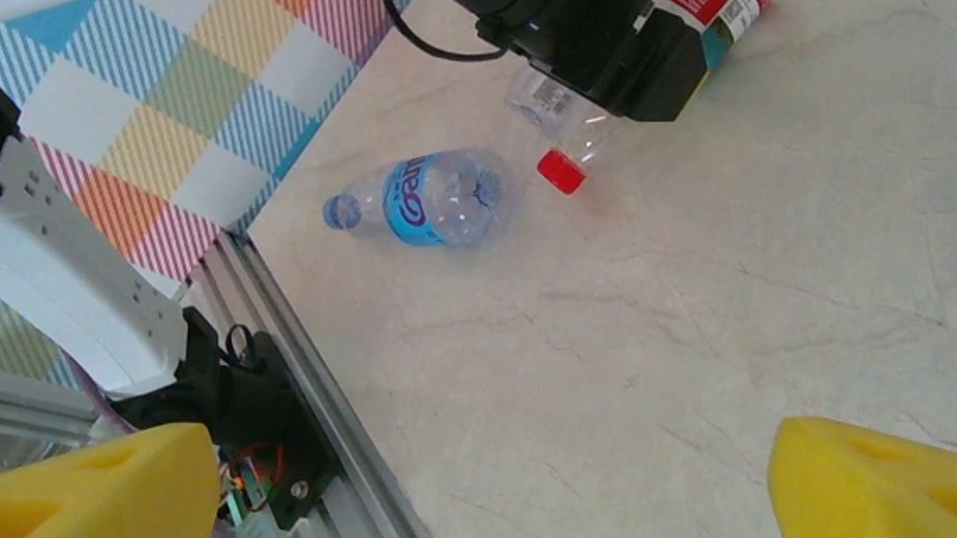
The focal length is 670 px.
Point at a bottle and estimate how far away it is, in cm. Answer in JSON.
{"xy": [442, 198], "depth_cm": 47.5}
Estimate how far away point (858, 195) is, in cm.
35.6
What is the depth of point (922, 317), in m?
0.312
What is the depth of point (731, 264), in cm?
38.4
